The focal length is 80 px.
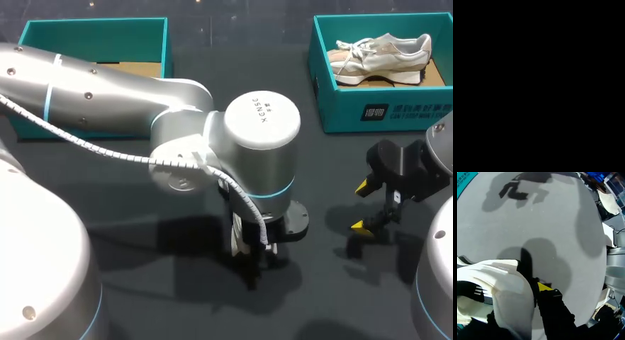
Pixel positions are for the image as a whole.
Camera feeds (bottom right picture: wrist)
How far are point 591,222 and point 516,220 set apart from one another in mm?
212

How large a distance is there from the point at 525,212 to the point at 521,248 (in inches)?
3.27

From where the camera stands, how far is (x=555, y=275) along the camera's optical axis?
0.154 meters

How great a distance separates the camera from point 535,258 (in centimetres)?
14.8

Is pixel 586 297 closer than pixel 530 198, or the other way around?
pixel 530 198

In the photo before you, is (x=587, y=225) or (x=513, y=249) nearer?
(x=513, y=249)

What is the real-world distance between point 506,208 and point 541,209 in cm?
8.3

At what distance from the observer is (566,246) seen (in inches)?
6.27

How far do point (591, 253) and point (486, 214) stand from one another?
0.290 m

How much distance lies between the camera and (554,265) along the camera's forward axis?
6.07 inches

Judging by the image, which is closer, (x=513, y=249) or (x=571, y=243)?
(x=513, y=249)

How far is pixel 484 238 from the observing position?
0.129 metres

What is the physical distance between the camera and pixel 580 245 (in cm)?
16.6

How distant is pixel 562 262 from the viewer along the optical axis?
0.157 metres

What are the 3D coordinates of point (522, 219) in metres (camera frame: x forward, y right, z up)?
(0.144, -0.039, 0.078)

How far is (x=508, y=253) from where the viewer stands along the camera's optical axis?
13.9 centimetres

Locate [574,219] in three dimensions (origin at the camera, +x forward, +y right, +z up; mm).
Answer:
(165, 87, 91)

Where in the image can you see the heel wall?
[515,281]
